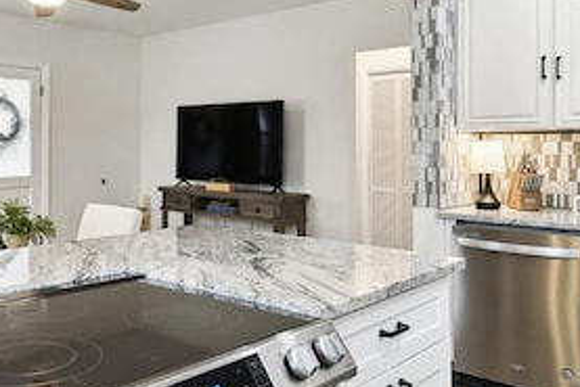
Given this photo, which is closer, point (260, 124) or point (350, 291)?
point (350, 291)

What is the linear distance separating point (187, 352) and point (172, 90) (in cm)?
514

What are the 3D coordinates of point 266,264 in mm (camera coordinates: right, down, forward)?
(-84, 214, 1867)

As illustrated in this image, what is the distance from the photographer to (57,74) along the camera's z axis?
5379mm

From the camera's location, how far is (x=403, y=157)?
172 inches

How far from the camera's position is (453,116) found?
361cm

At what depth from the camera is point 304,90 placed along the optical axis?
5.13 metres

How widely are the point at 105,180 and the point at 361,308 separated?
15.9 ft

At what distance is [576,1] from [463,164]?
3.42 ft

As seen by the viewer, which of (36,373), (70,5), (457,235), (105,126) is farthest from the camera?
(105,126)

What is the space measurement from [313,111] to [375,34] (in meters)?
0.81

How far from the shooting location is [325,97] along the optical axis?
16.5 feet

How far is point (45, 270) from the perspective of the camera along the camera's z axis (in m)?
1.64

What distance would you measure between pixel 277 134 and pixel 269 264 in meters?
3.34

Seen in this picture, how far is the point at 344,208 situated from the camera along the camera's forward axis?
4959 mm

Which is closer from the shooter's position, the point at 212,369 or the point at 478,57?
the point at 212,369

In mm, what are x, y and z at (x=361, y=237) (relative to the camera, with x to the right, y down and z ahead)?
(476, 306, 4579)

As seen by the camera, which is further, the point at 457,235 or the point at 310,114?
the point at 310,114

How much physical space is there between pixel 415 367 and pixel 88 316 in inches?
38.2

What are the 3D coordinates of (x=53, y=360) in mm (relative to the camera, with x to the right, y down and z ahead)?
(-442, 312, 1065)

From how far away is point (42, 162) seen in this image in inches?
208

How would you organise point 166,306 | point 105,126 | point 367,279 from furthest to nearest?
point 105,126 > point 367,279 > point 166,306

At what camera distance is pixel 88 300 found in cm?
148
